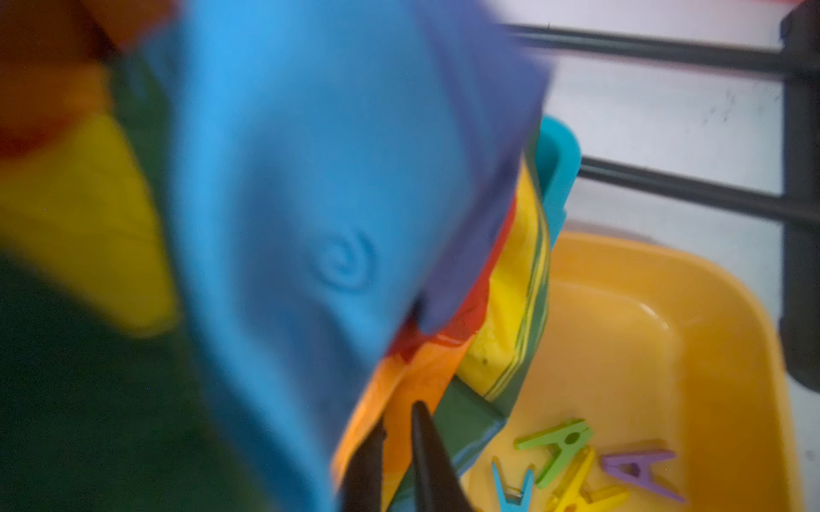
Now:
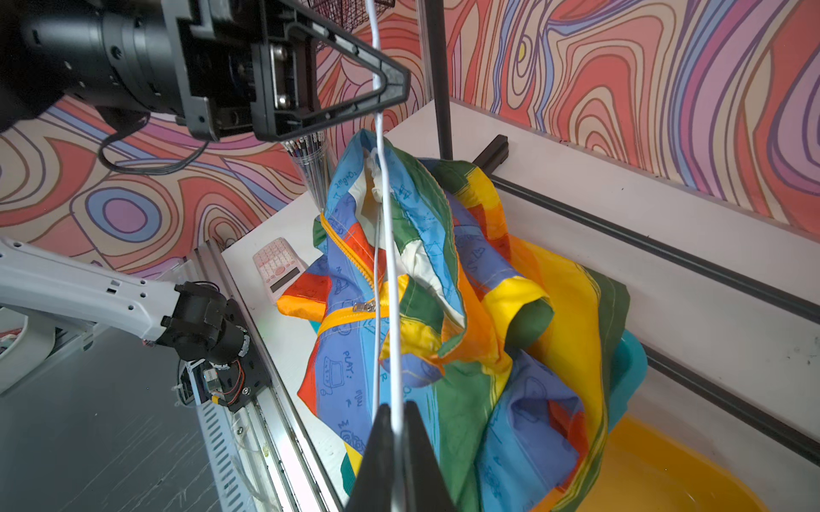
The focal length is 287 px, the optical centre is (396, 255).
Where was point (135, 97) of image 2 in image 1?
moved
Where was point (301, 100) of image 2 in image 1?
moved
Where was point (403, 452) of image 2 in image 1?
on the gripper
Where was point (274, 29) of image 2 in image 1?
moved
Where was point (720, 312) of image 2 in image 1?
[633, 98]
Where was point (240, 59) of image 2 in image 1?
out of view
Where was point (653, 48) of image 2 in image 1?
out of view
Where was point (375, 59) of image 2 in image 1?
moved
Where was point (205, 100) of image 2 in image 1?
moved
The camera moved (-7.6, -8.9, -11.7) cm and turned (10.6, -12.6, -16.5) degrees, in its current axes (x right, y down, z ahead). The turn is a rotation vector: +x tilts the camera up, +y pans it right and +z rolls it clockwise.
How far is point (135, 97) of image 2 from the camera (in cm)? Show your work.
Same point in image 1: it moved, so can't triangulate
Depth ~ 17.2 cm
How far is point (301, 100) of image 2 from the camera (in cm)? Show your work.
Same point in image 1: it moved, so can't triangulate
Depth ~ 16.5 cm
